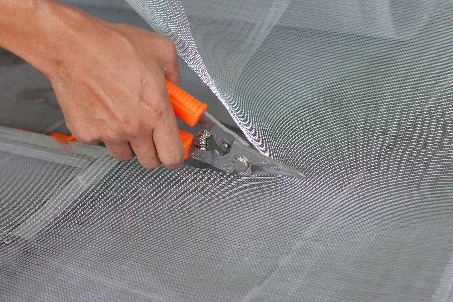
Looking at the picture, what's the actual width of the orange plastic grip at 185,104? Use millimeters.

The orange plastic grip at 185,104: about 17 mm.

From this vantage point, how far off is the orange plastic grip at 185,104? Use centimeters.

Roughly 27.9 cm.

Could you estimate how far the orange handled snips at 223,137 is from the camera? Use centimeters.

29.4 cm or so.

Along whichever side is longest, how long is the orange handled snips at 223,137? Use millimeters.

It measures roughly 188 mm.

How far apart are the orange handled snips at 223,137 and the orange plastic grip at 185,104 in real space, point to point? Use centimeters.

About 3.8 cm, straight-line.

